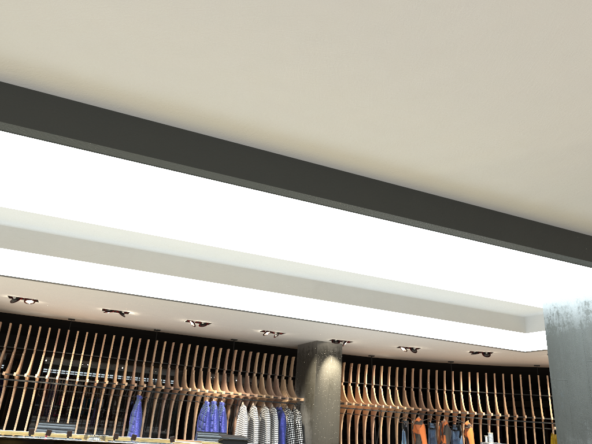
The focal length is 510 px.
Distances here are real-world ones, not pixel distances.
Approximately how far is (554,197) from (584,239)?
2.91 ft

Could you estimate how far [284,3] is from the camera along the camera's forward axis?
2157 mm

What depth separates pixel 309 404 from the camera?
11199 millimetres

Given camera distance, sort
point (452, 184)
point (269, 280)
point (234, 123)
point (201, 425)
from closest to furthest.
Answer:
point (234, 123), point (452, 184), point (269, 280), point (201, 425)

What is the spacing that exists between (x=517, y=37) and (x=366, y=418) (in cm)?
1179

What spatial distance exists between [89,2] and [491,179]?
2.69 m

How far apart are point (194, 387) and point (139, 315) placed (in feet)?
7.16

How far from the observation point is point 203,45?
8.03ft

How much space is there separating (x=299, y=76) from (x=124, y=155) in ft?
3.89

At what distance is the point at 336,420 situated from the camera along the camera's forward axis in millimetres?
11066

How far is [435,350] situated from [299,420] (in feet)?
11.2

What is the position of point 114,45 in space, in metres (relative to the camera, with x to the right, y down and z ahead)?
(-0.88, -0.82, 2.49)

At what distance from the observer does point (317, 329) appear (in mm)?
10093

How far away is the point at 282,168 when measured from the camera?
11.1 ft

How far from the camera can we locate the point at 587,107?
2.69m

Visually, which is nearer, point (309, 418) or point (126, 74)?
point (126, 74)

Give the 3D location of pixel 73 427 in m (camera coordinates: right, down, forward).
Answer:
(-3.03, 2.92, 6.99)

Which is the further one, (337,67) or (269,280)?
(269,280)

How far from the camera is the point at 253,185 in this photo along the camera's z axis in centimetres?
333

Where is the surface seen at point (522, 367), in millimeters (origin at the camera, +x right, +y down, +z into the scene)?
(6421, 4364, 14506)

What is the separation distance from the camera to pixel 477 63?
2.42 meters

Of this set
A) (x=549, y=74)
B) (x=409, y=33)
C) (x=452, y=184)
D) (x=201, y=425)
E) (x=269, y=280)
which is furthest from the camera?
(x=201, y=425)

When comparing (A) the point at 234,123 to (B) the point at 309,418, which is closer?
(A) the point at 234,123
